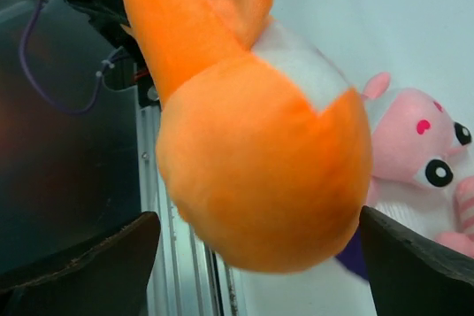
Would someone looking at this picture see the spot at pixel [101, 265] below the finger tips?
Yes.
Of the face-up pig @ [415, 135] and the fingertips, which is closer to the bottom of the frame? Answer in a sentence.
The fingertips are closer to the bottom edge than the face-up pig @ [415, 135].
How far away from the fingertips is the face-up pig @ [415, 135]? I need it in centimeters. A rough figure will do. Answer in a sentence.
Distance from the claw tips to the face-up pig @ [415, 135] is estimated at 25 cm.
